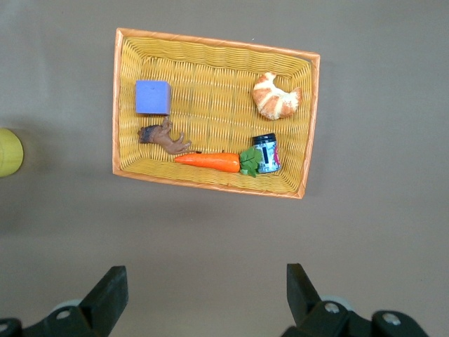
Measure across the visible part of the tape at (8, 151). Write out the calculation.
Physical size: about 9.5 cm
Edge pixels: (12, 131), (12, 174)
Size in the image = 174 - 131 = 43 px
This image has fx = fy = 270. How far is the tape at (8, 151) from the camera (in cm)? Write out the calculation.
Distance = focal length * physical size / size in the image = 270 * 9.5 / 43 = 59.7 cm
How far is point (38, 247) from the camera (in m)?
0.629
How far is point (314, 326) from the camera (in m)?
0.092
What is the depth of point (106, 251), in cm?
63.0
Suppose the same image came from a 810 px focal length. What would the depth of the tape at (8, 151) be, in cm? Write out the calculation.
Distance = focal length * physical size / size in the image = 810 * 9.5 / 43 = 179.0 cm
